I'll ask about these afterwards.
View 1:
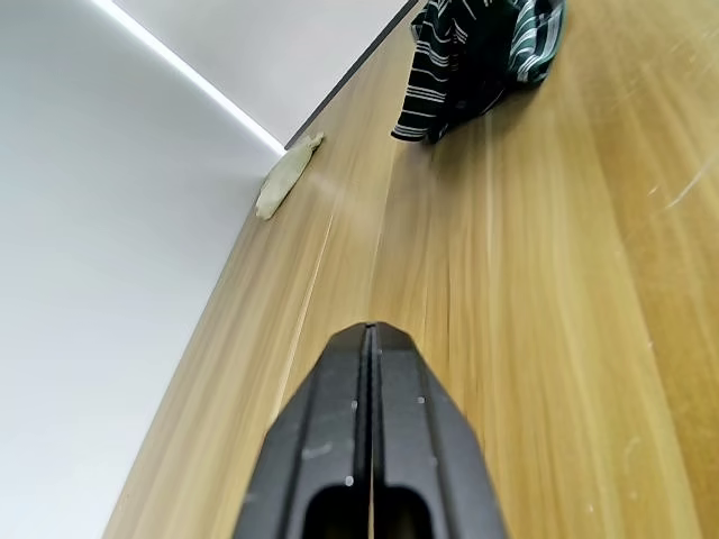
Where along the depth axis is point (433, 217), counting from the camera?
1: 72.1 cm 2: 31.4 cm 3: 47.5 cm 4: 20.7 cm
2
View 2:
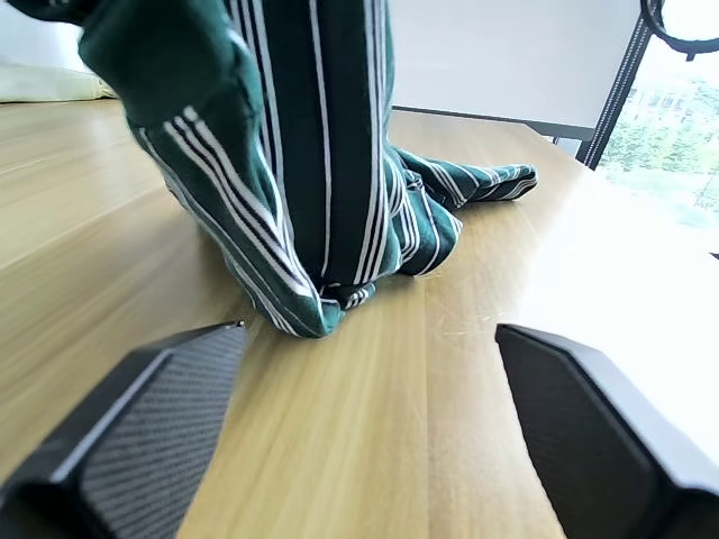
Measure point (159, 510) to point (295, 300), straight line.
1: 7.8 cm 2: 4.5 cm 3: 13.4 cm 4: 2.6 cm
1
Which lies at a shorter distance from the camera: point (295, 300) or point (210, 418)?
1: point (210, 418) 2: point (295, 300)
1
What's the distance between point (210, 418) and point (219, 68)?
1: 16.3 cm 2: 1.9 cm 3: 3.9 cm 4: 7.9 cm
4
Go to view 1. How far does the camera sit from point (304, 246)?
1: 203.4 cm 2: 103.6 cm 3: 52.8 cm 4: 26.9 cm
3
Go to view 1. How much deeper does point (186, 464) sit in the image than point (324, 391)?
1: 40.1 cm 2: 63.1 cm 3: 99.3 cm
1
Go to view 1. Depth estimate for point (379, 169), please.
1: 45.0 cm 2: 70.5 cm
1
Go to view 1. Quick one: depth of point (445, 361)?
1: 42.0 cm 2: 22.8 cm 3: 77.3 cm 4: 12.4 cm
2
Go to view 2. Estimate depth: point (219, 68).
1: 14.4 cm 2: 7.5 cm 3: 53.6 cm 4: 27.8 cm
2
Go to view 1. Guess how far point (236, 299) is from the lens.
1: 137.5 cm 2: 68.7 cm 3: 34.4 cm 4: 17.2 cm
2
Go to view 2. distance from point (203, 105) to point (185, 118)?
0.6 cm.
